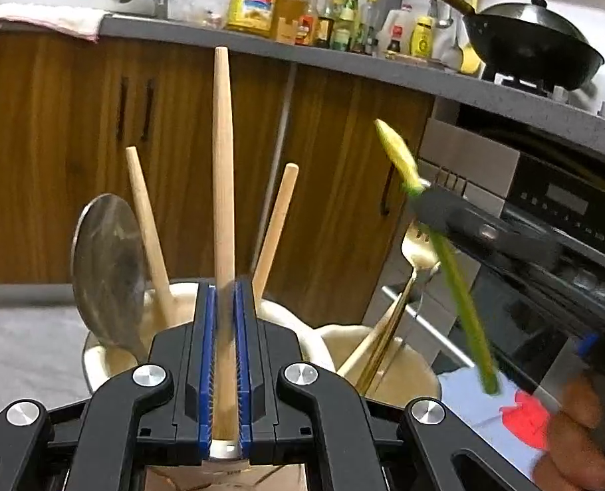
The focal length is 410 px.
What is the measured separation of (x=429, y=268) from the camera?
22.1cm

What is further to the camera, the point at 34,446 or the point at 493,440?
the point at 493,440

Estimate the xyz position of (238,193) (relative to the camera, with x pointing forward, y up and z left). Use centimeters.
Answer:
(112.1, 14.5, 17.7)

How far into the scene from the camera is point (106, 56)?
0.759 metres

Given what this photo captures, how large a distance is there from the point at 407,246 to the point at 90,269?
182 millimetres

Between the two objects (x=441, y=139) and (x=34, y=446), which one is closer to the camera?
(x=34, y=446)

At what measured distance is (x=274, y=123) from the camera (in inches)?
42.27

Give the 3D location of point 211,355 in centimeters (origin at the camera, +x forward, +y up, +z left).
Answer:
(9.0, -2.6, 2.0)

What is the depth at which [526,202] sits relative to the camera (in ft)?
1.785

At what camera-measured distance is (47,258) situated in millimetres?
914

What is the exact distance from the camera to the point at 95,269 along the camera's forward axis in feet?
0.358

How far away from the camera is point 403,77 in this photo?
682 mm

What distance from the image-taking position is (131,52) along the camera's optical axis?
787 millimetres

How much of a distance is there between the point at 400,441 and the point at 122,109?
94.7cm

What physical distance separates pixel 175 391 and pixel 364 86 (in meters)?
0.829

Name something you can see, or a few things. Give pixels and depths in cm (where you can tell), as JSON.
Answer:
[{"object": "metal spoon", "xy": [108, 268], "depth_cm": 11.3}, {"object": "long wooden utensil handle", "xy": [223, 154]}, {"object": "gold fork", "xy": [415, 240], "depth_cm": 23.9}, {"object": "oven", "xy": [559, 208], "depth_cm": 50.0}, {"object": "cream ceramic holder", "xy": [120, 365]}]

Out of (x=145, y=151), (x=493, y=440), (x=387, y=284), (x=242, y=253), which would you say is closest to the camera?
(x=493, y=440)

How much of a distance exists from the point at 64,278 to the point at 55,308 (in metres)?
0.110
